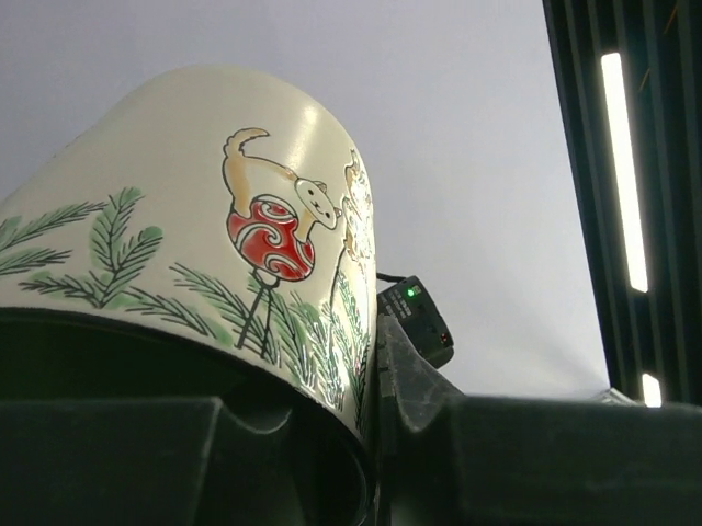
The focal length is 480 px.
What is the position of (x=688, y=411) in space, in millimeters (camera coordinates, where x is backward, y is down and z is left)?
(-34, 11, -24)

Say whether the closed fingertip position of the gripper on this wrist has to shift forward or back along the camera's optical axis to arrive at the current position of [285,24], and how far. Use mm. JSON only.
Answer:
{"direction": "forward", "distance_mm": 514}

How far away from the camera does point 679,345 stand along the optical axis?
252.5 centimetres

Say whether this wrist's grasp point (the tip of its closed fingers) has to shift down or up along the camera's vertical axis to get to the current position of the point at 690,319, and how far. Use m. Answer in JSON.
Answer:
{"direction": "down", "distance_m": 0.270}

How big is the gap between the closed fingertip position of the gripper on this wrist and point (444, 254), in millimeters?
683

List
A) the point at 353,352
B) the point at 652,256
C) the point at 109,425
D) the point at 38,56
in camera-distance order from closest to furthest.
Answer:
the point at 109,425
the point at 353,352
the point at 38,56
the point at 652,256

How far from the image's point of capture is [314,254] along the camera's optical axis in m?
0.107

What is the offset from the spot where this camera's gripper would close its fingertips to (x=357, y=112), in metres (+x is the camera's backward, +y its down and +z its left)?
(-0.567, -0.246, -0.011)

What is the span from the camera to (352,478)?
10.4cm

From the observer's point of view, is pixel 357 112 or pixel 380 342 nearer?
pixel 380 342

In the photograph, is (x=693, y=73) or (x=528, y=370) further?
(x=693, y=73)

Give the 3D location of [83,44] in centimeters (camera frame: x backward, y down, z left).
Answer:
(-61.5, -28.5, 34.8)

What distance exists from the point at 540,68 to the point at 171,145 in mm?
791

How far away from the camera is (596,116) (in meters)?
2.413

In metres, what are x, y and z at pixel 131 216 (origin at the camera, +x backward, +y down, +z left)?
(-0.090, -0.009, 0.042)

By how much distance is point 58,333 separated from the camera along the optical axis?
0.440 ft

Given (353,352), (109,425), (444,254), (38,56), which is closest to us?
(109,425)

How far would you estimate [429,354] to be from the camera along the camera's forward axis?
30.8 cm

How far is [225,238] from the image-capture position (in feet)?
0.304

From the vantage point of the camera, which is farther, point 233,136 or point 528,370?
point 528,370

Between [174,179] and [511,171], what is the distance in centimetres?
77.5

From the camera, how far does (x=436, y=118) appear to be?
29.37 inches

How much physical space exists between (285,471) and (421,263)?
75.1 centimetres

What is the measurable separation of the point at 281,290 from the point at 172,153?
44mm

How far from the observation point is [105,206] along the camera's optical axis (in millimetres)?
91

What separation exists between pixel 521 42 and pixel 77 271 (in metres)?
0.816

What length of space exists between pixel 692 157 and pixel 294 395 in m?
2.496
